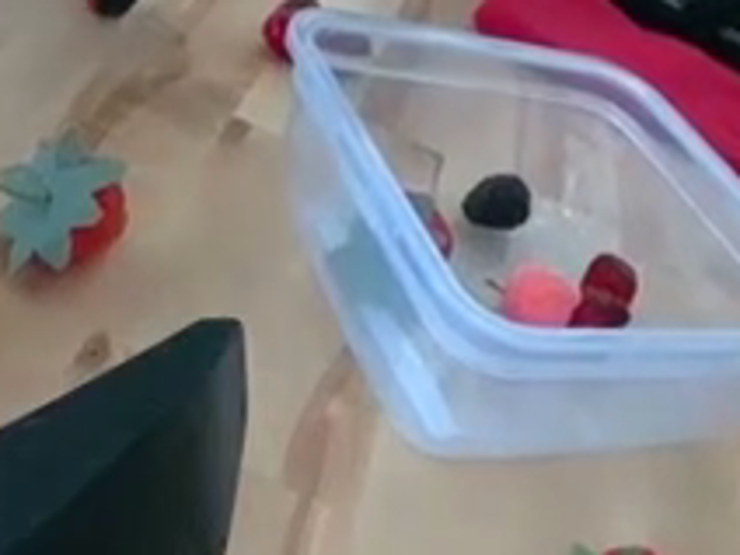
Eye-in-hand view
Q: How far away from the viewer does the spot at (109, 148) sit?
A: I'd estimate 407 mm.
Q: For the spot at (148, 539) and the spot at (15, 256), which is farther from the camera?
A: Farther: the spot at (15, 256)
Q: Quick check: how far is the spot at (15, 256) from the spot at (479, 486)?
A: It's about 153 mm.
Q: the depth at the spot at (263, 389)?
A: 344 mm or so.
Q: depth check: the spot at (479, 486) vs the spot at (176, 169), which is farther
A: The spot at (176, 169) is deeper.
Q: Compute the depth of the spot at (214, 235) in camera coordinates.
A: The spot at (214, 235) sits about 392 mm away.
